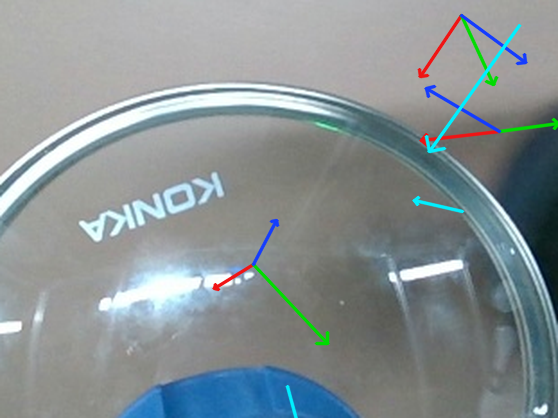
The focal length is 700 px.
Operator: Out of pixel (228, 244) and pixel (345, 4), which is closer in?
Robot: pixel (228, 244)
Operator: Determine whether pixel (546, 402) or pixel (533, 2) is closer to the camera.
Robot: pixel (546, 402)
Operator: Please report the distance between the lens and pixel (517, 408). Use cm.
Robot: roughly 18.8 cm
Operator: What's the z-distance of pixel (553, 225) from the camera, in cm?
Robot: roughly 37.7 cm
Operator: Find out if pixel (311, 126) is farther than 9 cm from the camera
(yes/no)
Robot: yes
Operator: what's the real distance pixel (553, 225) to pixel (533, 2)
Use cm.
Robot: roughly 11.9 cm
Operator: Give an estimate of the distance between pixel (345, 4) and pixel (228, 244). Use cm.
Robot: roughly 22.9 cm
